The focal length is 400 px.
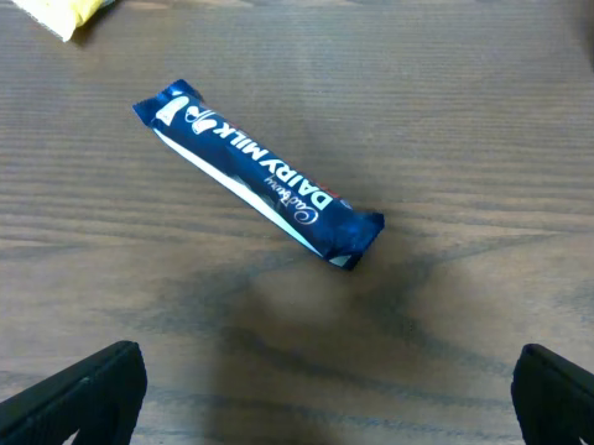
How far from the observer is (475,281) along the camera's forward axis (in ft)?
0.644

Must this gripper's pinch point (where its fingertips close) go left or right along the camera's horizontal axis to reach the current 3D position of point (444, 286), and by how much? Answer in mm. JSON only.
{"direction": "right", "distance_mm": 68}

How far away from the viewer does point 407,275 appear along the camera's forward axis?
200mm

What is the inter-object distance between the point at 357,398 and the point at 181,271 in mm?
106

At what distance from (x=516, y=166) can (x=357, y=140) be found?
0.093 meters

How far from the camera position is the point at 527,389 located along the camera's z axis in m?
0.086

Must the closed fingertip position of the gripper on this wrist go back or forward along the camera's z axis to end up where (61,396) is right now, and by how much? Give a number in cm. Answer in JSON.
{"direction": "back", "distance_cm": 2.0}

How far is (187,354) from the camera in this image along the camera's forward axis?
0.192 meters

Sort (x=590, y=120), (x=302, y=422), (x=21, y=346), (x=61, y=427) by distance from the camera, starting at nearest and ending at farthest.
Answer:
(x=61, y=427), (x=302, y=422), (x=21, y=346), (x=590, y=120)

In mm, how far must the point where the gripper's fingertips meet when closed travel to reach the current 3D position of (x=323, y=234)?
100

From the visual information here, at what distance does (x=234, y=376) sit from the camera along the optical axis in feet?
0.611

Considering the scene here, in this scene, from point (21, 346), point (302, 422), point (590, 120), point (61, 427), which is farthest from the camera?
point (590, 120)

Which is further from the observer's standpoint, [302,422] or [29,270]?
[29,270]

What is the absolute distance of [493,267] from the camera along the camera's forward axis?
0.652 ft

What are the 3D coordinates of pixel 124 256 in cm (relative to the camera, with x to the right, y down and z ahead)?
(-8.9, 1.8, 21.4)

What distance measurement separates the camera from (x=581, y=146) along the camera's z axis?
0.735ft

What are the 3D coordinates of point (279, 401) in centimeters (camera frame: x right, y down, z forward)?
(-0.8, 8.0, 18.1)

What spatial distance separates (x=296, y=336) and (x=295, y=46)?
7.38 inches

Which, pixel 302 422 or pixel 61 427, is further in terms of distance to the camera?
pixel 302 422

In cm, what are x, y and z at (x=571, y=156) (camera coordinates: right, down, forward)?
(16.0, -3.9, 22.2)

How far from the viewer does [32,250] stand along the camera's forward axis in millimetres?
219

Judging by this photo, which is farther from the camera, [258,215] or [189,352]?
[258,215]

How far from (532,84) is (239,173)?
193 millimetres

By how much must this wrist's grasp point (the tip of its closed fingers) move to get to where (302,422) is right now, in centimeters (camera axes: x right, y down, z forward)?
(-0.3, 5.4, 8.2)

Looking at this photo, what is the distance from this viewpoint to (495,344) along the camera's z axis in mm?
184

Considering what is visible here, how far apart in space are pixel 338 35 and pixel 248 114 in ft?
0.285

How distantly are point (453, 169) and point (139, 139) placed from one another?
0.604 ft
